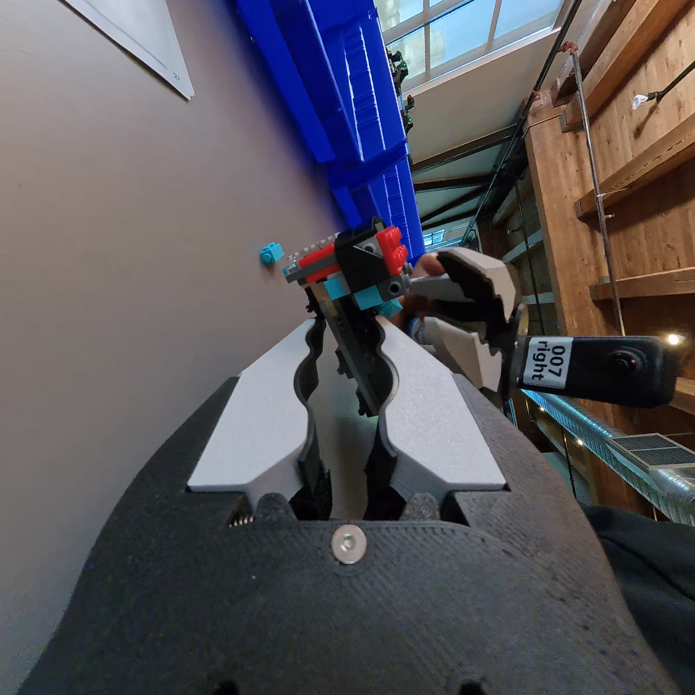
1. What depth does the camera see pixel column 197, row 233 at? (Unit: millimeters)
133 millimeters.
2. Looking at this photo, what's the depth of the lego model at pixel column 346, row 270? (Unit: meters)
Roughly 0.107 meters.
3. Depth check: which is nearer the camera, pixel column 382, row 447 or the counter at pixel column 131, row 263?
It's pixel column 382, row 447.
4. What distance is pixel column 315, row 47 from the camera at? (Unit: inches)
It's roughly 9.1 inches from the lens.
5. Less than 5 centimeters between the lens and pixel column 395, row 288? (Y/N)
N.
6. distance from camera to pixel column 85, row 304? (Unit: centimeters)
Its depth is about 8.4 centimeters.
